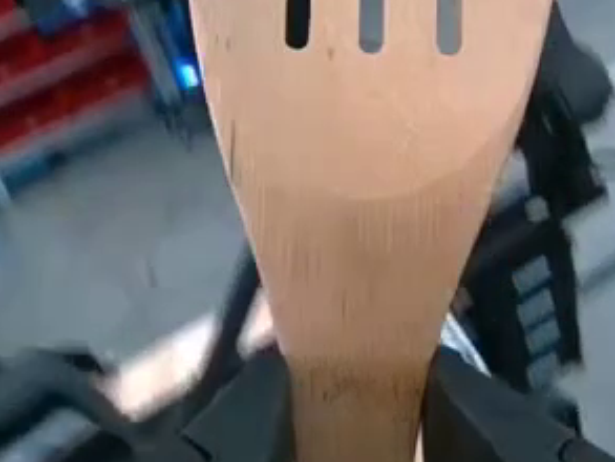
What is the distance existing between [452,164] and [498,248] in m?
0.633

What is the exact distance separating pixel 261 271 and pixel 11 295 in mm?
3423

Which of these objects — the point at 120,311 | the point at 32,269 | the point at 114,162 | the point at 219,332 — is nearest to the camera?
the point at 219,332

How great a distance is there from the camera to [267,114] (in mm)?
91

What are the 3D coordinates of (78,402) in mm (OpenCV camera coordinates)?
(-71, 53, 206)

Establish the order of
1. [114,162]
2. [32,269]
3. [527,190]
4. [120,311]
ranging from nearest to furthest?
[527,190], [120,311], [32,269], [114,162]

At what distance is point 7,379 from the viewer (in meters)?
0.202

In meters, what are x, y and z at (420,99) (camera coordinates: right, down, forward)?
(0.015, -0.017, 0.092)

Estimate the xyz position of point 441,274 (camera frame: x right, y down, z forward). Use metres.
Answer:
(0.018, 0.006, 0.093)

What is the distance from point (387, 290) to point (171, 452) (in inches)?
1.45

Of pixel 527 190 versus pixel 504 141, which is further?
pixel 527 190

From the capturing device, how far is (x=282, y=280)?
3.60 inches

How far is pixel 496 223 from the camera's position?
74.1cm

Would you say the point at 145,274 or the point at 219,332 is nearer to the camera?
the point at 219,332

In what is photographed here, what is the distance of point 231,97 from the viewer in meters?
0.091

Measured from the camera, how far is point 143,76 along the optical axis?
15.153 ft

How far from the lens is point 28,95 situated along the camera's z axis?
440.0 centimetres

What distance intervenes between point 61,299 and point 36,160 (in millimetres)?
1819

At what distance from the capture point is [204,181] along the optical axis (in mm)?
3658

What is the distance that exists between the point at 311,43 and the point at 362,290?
0.034 metres

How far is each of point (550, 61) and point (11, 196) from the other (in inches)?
171.00

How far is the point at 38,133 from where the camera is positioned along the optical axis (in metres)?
4.479

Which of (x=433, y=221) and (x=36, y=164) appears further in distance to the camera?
(x=36, y=164)
